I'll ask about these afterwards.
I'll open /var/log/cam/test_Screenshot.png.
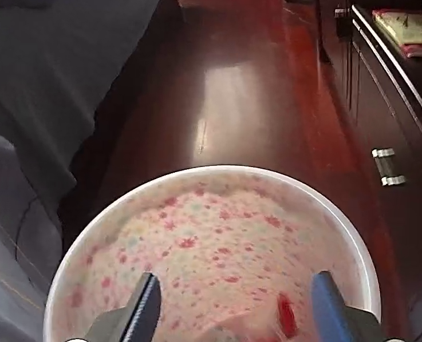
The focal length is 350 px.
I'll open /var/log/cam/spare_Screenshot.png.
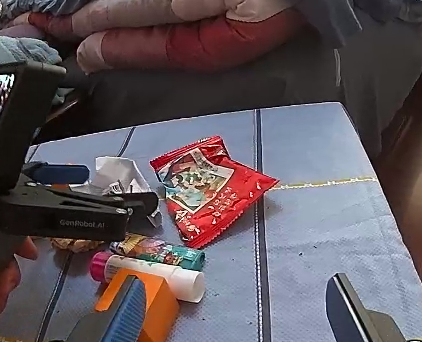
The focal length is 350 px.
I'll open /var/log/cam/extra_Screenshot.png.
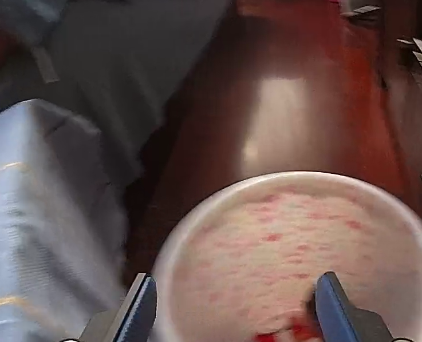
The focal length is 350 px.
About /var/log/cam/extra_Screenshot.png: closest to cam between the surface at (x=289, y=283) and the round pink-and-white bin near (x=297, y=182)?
the round pink-and-white bin near (x=297, y=182)
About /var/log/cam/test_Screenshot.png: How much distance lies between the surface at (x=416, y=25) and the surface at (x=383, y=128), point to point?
203 mm
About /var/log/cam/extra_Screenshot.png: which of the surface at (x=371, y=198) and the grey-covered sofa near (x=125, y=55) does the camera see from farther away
the grey-covered sofa near (x=125, y=55)
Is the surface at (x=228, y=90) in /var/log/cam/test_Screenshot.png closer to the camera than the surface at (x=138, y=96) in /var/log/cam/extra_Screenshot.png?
no
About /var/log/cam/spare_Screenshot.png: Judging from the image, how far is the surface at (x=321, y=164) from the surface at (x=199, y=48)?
309 mm
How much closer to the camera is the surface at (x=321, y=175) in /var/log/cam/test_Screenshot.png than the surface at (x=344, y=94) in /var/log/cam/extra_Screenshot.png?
364 mm
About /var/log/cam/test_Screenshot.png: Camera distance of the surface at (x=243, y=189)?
276 mm
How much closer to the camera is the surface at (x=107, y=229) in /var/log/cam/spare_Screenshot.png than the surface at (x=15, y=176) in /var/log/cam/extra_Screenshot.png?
77 mm
